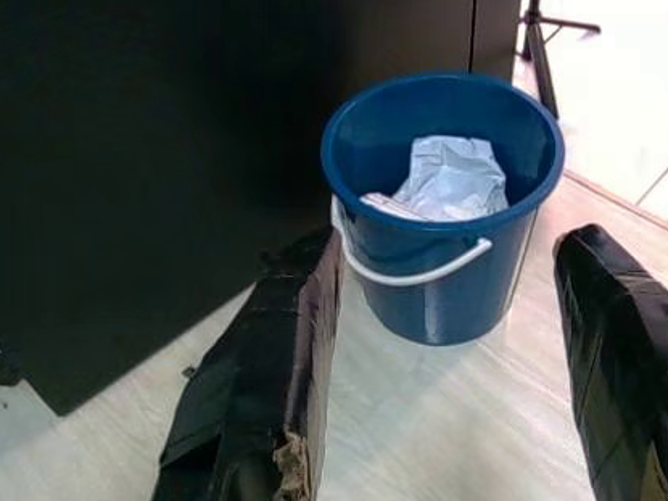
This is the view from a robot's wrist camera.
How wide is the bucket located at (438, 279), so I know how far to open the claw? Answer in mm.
253 millimeters.
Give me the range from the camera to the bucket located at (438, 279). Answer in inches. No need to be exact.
29 inches.
